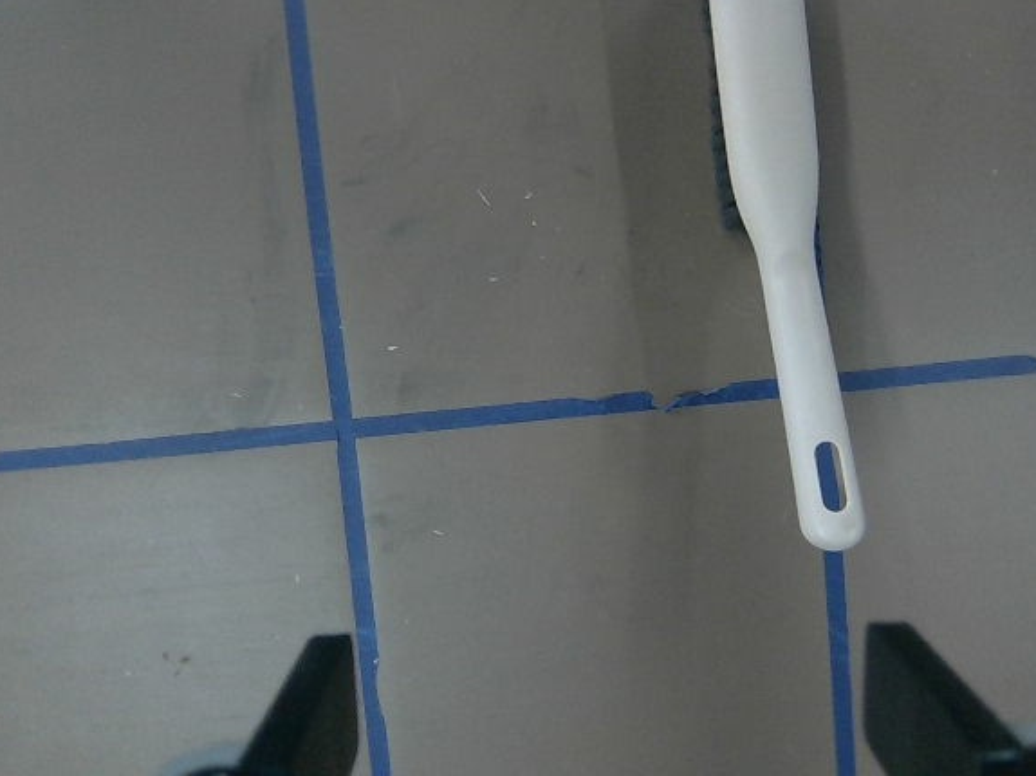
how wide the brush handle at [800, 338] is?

About 2.4 cm.

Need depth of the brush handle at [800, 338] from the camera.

About 34.7 cm.

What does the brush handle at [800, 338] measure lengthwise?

About 12.1 cm.

